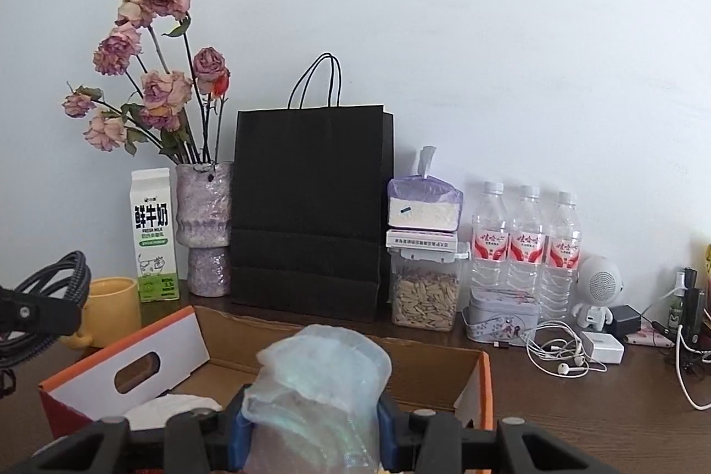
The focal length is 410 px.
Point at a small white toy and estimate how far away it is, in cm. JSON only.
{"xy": [600, 284], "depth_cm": 53.2}
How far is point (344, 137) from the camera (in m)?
0.567
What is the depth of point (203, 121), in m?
0.599
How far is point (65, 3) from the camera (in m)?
0.768
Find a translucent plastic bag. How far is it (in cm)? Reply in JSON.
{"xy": [311, 405], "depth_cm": 10.9}
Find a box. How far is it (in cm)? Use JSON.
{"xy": [197, 351], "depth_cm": 46.5}
